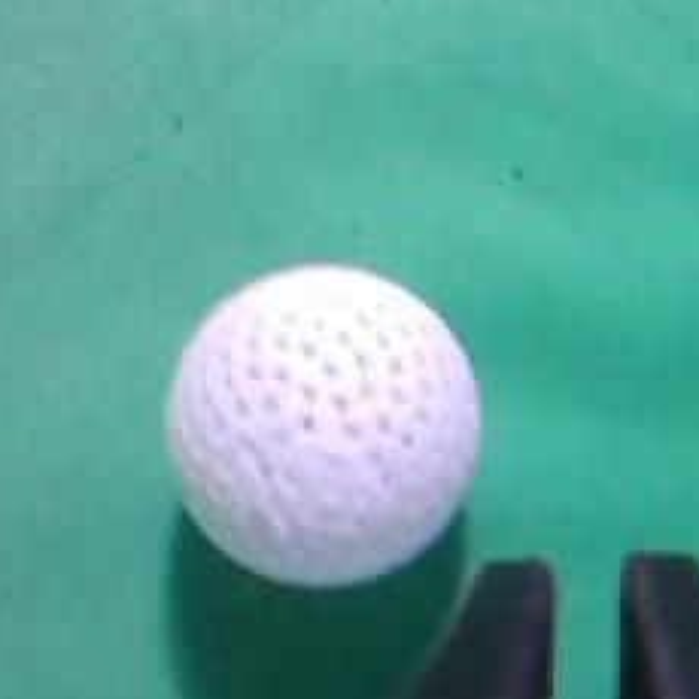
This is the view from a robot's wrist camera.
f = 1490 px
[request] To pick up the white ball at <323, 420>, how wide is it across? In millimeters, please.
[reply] roughly 37mm
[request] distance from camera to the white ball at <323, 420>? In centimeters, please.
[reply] roughly 17.2cm
